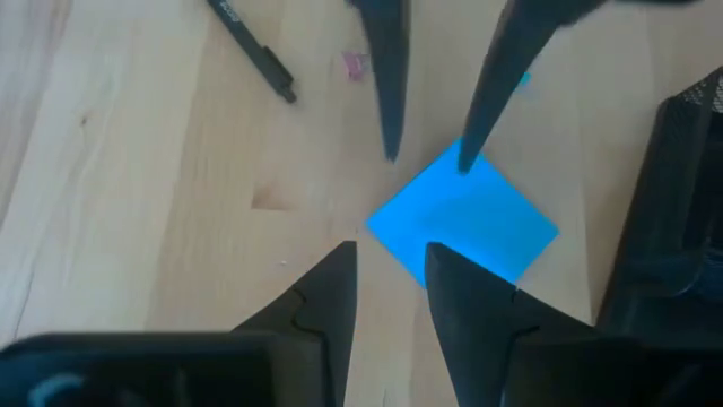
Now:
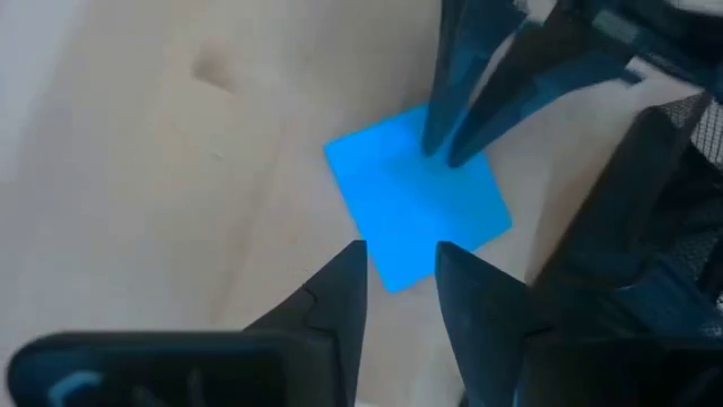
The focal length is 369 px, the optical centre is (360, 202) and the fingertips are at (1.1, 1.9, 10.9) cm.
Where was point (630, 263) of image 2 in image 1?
[685, 263]
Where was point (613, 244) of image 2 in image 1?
[667, 246]
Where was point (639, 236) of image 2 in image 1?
[688, 233]
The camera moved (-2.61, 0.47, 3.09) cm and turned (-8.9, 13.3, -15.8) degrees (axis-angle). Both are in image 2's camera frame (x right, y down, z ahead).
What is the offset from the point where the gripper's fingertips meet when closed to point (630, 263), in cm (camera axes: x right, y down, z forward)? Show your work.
Same point in image 1: (685, 263)
Lens distortion: small
Corrected for the turn = (685, 263) rotated by (8.9, -13.3, 15.8) degrees = (536, 262)
Shift in x = 536 − 630 = -94 px
Pixels from centre = 536 − 360 = 176 px
Depth = (focal length × move right − pixels from centre × move ahead) ÷ shift = (369 × (-2.61) − 176 × 3.09) ÷ (-94) = (-963.09 − 543.84) ÷ (-94) = -1506.93 ÷ (-94) = 16.0 cm
Right of the camera ≈ 11.9 cm
Down from the camera ≈ 2.7 cm
Offset = (right, down, depth) − fingertips = (11.9, 2.7, 16.0) − (1.1, 1.9, 10.9) = (10.8, 0.8, 5.1) cm
Would the fingertips close on that exact spot? no
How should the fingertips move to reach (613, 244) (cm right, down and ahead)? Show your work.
Same point in image 1: (667, 246)
Lens distortion: small
Corrected for the turn = (667, 246) rotated by (8.9, -13.3, 15.8) degrees = (528, 245)
Shift in x = 528 − 613 = -85 px
Pixels from centre = 528 − 360 = 168 px
Depth = (focal length × move right − pixels from centre × move ahead) ÷ shift = (369 × (-2.61) − 168 × 3.09) ÷ (-85) = (-963.09 − 519.12) ÷ (-85) = -1482.21 ÷ (-85) = 17.4 cm
Right of the camera ≈ 12.1 cm
Down from the camera ≈ 2.0 cm
Offset = (right, down, depth) − fingertips = (12.1, 2.0, 17.4) − (1.1, 1.9, 10.9) = (11.0, 0.1, 6.5) cm
Would the fingertips close on that exact spot? no
